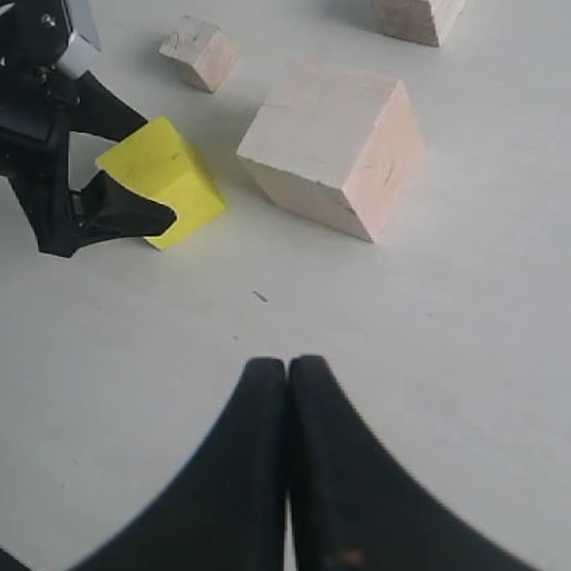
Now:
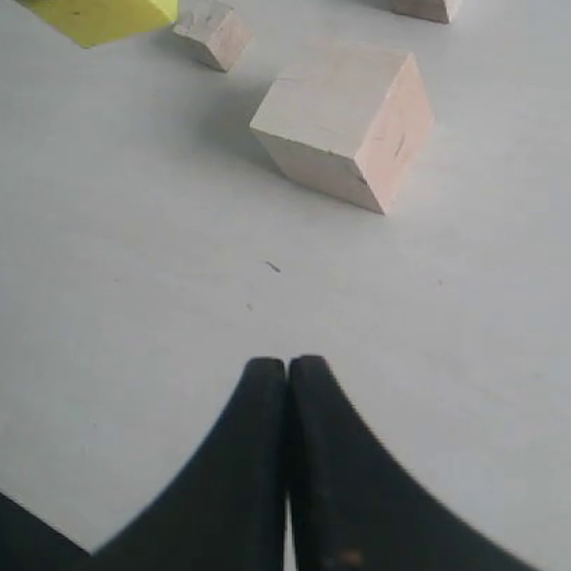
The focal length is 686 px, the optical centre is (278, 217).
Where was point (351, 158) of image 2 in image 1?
[339, 188]
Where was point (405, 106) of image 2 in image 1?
[395, 134]
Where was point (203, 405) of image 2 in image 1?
[187, 442]
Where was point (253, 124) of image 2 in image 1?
[240, 152]
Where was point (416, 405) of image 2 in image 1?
[408, 444]
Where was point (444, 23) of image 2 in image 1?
[434, 46]
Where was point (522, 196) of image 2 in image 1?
[515, 225]
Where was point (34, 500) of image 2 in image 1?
[12, 540]
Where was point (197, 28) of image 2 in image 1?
[183, 49]
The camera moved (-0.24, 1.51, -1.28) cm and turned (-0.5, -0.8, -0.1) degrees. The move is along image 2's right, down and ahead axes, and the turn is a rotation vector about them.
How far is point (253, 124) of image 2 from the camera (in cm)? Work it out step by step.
In image 1: (240, 152)
Lens distortion: small
Without the rotation = (240, 152) rotated by (0.5, 0.8, 0.1) degrees = (250, 146)
Parallax in y = 146 - 124 = 22 px
Pixels from centre = 146 - 217 = -71 px
Depth = (focal length * move down - pixels from centre * move ahead) / parallax = (686 * 1.51 - (-71) * (-1.28)) / 22 = (1035.86 - 90.88) / 22 = 944.98 / 22 = 43.0 cm
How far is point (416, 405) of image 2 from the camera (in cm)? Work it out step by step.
In image 1: (408, 444)
Lens distortion: small
Without the rotation = (408, 444) rotated by (0.5, 0.8, 0.1) degrees = (417, 438)
Parallax in y = 438 - 405 = 33 px
Pixels from centre = 438 - 217 = 221 px
Depth = (focal length * move down - pixels from centre * move ahead) / parallax = (686 * 1.51 - 221 * (-1.28)) / 33 = (1035.86 - (-282.88)) / 33 = 1318.74 / 33 = 40.0 cm
